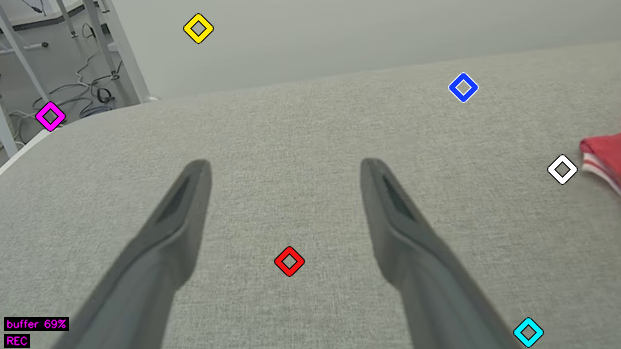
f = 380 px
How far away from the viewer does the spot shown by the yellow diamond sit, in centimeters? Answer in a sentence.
From where the picture was taken, the spot shown by the yellow diamond is about 64.9 cm away.
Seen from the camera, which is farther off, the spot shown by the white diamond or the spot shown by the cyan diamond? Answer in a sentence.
Given the spot shown by the white diamond and the spot shown by the cyan diamond, the farther one from the lens is the spot shown by the white diamond.
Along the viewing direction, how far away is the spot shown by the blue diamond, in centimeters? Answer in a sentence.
Relative to the camera, the spot shown by the blue diamond sits at a depth of 37.4 cm.
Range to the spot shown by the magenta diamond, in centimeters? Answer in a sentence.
Looking through the camera, the spot shown by the magenta diamond is about 137.3 cm away.
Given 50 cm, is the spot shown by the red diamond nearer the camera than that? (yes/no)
yes
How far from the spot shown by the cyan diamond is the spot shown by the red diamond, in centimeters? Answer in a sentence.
The direct distance between the spot shown by the red diamond and the spot shown by the cyan diamond works out to 12.6 cm.
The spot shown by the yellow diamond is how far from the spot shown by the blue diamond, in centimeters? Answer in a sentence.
The segment joining the spot shown by the blue diamond and the spot shown by the yellow diamond has a length of 48.0 cm.
